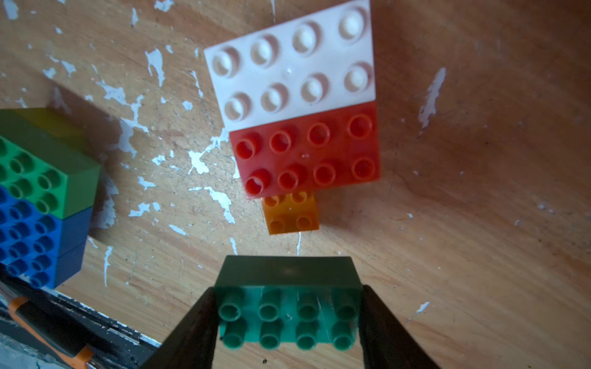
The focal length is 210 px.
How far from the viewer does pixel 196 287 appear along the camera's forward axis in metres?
0.181

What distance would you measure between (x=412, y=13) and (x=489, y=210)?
116mm

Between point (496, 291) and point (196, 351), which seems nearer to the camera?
point (196, 351)

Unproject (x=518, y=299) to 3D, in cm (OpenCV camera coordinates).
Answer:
(15.9, 7.7, 14.3)

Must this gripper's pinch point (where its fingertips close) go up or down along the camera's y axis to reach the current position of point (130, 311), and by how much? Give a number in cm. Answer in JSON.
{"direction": "down", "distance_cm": 7.1}

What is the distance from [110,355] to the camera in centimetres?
23.6

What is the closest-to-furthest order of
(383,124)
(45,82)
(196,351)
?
1. (196,351)
2. (383,124)
3. (45,82)

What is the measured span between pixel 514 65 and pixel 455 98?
28 millimetres

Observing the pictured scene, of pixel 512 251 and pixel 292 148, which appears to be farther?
pixel 512 251

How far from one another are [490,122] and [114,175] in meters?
0.249

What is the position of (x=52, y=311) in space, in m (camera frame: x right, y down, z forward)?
(-0.258, 0.134, 0.225)

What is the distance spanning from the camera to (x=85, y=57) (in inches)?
5.22

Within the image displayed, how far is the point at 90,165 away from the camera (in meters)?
0.128

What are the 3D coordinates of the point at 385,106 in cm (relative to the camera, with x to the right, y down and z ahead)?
(5.4, -3.9, 11.8)

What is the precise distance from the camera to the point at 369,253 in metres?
0.148

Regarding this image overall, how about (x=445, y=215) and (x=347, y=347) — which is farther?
(x=445, y=215)

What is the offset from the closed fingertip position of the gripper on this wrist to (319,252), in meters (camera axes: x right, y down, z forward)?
(0.022, -0.001, 0.058)

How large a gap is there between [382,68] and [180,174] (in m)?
0.144

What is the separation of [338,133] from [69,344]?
35.9cm

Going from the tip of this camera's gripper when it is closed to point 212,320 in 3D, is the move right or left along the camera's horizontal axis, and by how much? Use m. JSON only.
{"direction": "left", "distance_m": 0.031}

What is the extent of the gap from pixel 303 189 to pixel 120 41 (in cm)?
14.1

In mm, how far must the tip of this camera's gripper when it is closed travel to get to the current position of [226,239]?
83

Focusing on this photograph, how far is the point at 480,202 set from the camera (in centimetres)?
12.7

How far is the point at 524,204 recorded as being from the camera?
0.406 feet

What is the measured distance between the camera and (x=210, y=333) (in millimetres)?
80

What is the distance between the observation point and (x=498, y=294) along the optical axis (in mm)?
144

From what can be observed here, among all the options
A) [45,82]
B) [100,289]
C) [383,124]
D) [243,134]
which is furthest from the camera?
[100,289]
